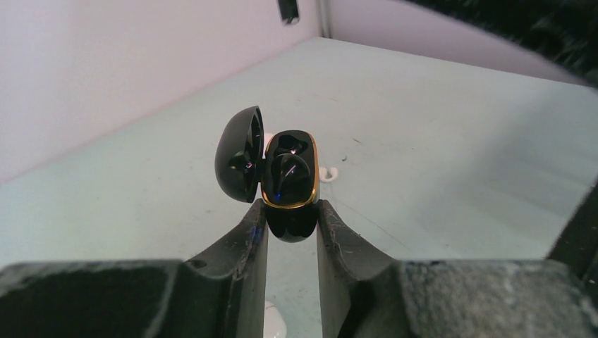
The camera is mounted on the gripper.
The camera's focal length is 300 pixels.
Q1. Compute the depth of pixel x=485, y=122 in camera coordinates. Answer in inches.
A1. Its depth is about 17.7 inches.

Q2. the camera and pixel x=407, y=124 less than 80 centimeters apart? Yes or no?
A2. Yes.

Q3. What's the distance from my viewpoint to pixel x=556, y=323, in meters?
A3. 0.031 meters or so.

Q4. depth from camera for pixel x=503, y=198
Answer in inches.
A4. It's roughly 13.5 inches from the lens.

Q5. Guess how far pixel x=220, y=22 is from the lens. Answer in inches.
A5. The depth is 27.4 inches.

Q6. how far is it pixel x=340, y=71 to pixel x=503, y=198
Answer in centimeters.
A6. It's about 43.3 centimeters.

